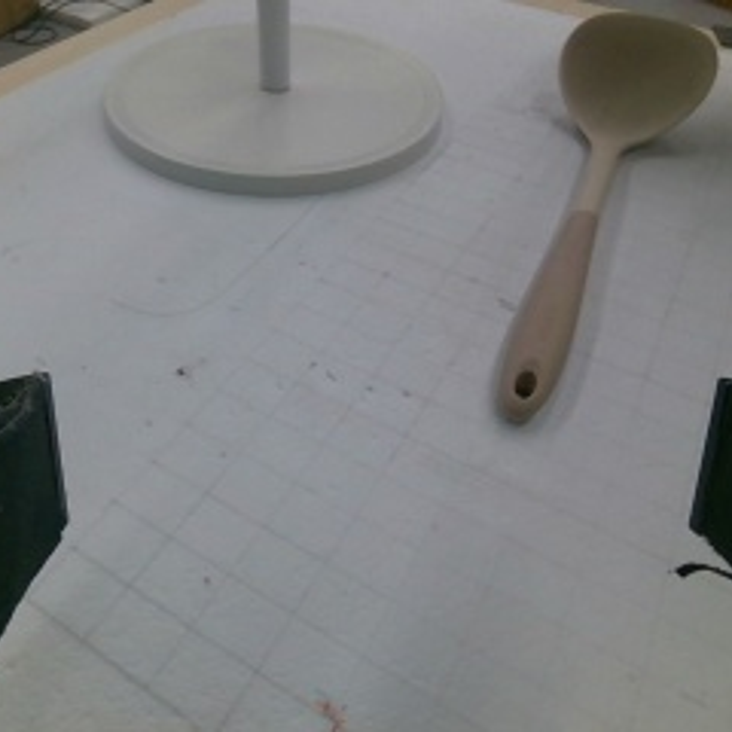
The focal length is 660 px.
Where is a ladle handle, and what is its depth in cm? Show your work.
Position in the image: (538, 343)
Endpoints: (520, 306), (575, 324)
Span in the image = √((575 − 520)² + (324 − 306)²) = 58 px
Physical span ≈ 2.3 cm
Depth = focal length × physical span / span in the image = 660 × 2.3 / 58 = 26.2 cm
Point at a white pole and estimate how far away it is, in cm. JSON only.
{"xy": [269, 28], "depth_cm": 38.5}
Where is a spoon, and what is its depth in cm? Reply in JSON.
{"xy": [635, 68], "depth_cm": 39.6}
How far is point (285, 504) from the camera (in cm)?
22.0
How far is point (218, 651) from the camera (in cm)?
18.5
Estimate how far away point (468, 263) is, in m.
0.322
